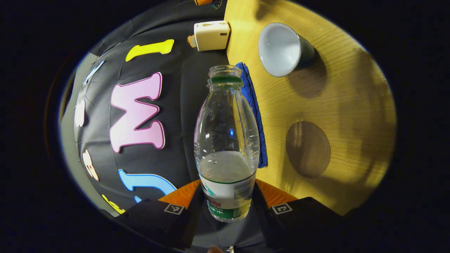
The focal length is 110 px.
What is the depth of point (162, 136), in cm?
36.0
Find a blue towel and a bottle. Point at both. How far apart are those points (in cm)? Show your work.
Blue towel: pixel (247, 90), depth ≈ 26.6 cm
Bottle: pixel (225, 135), depth ≈ 8.1 cm
Offset in the image plane ≈ 12.9 cm
Depth offset = 26.6 - 8.1 = 18.5 cm
Straight-line distance = √(offset in the image plane² + depth offset²) = √(12.9² + 18.5²) = 22.6 cm
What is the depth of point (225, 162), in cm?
8.3
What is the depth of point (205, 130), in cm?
8.5
